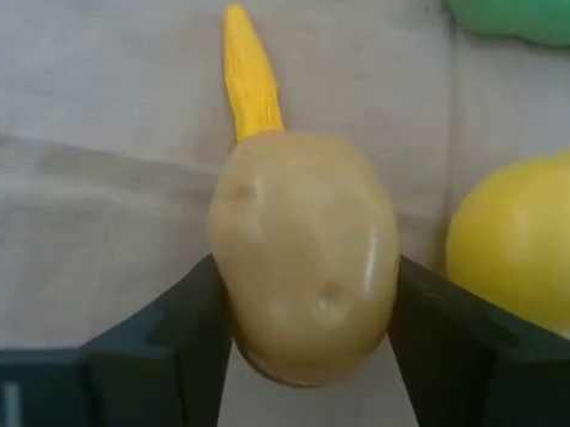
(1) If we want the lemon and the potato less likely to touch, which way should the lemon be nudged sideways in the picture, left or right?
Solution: right
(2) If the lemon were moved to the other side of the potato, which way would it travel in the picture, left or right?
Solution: left
